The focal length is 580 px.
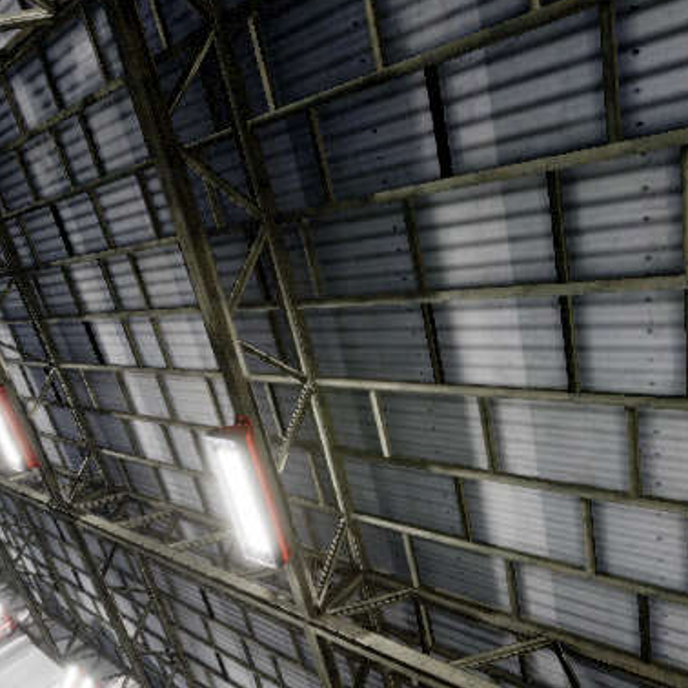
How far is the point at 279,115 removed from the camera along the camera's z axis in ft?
20.3

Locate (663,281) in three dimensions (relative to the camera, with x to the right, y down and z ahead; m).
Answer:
(2.32, -0.45, 4.08)

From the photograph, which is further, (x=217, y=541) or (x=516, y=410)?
(x=217, y=541)

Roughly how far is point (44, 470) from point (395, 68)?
1077 cm

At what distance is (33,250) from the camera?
37.5 ft

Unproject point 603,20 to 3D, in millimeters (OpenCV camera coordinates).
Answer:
(1716, -2090, 3924)

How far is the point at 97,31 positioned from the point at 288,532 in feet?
21.3

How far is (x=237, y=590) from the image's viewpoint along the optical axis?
8.08 metres

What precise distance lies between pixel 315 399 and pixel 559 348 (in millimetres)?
3189

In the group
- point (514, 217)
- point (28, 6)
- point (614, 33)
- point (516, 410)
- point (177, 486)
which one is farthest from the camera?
point (177, 486)

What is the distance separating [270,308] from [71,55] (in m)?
4.36

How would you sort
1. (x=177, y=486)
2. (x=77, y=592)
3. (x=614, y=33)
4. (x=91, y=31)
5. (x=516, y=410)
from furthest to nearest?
(x=77, y=592), (x=177, y=486), (x=91, y=31), (x=516, y=410), (x=614, y=33)

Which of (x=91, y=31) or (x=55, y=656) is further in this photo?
(x=55, y=656)

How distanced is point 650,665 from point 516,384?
307 centimetres

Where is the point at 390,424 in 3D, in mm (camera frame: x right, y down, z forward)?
(552, 955, 6604)

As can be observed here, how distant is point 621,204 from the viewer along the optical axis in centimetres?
421

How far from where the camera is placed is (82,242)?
10142 mm

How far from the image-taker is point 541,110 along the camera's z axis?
4.43 meters

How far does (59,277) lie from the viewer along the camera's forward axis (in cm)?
1123

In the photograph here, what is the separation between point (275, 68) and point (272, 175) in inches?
40.0

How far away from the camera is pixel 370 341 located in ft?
21.0

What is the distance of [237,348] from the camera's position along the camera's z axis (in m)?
6.35

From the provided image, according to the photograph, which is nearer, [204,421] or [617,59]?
[617,59]
